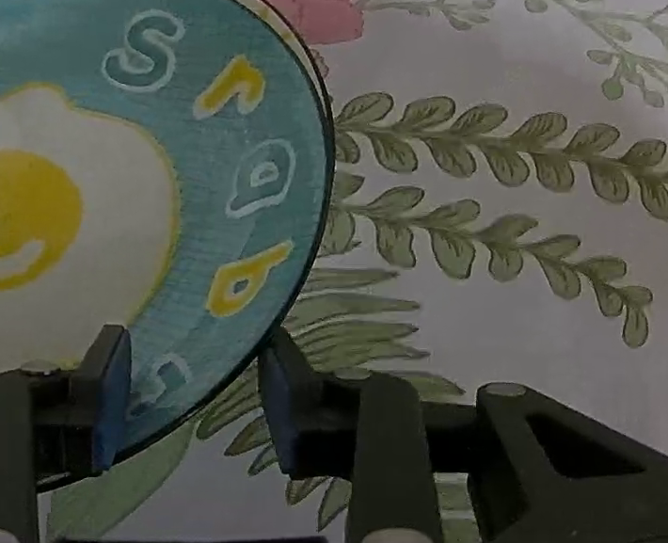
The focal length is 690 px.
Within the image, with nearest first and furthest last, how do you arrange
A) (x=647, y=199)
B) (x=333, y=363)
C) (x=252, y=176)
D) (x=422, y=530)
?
(x=422, y=530), (x=252, y=176), (x=333, y=363), (x=647, y=199)

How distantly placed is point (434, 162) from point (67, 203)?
0.396 ft

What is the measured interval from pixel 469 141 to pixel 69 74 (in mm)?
137

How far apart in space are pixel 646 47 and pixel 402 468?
253 mm

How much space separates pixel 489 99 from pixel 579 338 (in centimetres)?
9.5

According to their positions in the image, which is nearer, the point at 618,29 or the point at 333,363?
the point at 333,363

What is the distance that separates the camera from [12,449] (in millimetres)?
72

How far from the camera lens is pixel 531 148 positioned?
0.789 feet

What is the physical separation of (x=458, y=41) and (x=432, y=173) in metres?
0.065

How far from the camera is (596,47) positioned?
265 mm

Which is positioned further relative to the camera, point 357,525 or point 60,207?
point 60,207

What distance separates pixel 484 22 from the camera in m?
0.270

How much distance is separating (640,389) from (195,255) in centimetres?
13.8

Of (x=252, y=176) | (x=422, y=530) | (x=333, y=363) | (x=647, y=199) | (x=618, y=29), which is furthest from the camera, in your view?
(x=618, y=29)

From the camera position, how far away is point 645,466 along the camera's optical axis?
7.6 cm

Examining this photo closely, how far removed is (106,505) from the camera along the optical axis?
182 mm

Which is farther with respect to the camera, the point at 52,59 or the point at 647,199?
the point at 647,199

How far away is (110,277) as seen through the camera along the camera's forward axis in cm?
18.1

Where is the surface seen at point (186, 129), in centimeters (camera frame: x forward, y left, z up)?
(19.6, 4.2, 4.1)

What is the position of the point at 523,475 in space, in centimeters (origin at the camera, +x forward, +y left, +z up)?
(7.5, -2.2, -2.3)

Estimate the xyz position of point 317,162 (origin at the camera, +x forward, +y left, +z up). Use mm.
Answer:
(167, 4, 26)

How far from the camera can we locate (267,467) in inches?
7.46

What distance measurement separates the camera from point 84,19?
207 millimetres
